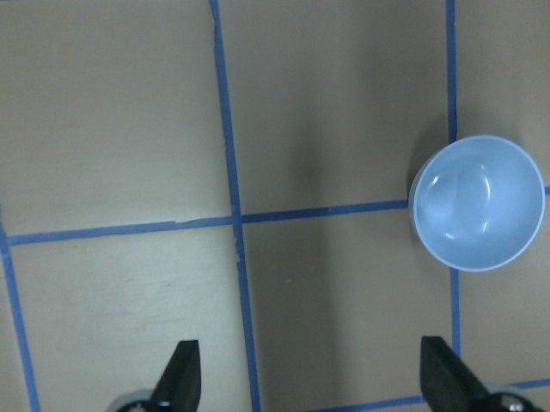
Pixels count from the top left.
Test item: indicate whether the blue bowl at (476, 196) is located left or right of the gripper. right
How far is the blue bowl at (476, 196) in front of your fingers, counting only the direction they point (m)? approximately 0.297 m
